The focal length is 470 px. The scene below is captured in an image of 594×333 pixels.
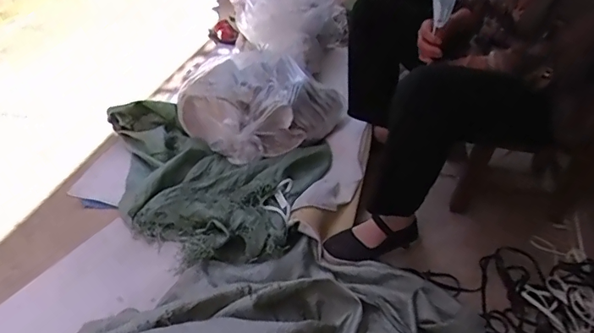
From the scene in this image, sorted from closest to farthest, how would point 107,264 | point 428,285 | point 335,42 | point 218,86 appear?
point 428,285
point 107,264
point 218,86
point 335,42

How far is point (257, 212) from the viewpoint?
104.8 centimetres

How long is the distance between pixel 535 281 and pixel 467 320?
25.8 centimetres

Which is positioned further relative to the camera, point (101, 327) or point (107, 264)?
point (107, 264)

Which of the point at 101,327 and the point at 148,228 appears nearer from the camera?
the point at 101,327

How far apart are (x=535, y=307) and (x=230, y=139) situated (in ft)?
2.742

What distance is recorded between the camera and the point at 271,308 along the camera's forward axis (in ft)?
2.869

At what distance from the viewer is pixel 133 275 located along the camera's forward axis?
1.004 meters

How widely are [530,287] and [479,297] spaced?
11.9 cm

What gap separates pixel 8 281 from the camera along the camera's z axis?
98.6 cm

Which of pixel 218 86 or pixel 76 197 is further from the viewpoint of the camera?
pixel 218 86

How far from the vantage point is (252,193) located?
1122 millimetres

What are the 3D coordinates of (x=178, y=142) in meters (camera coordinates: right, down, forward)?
(-0.343, -0.070, 1.376)

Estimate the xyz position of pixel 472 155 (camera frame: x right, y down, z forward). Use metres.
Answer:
(0.464, -0.030, 1.250)

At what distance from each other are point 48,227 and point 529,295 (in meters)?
1.081

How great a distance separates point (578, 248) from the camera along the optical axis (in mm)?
1132

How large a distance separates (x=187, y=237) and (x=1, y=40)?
176.9 cm

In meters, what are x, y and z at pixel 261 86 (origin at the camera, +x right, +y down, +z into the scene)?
(-0.102, -0.228, 1.348)

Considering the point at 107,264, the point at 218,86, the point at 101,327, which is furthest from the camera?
the point at 218,86

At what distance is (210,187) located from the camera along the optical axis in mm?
1220

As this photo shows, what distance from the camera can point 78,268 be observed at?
3.370 ft

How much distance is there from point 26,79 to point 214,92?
95.9cm

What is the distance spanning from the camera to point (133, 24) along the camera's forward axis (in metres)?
2.178
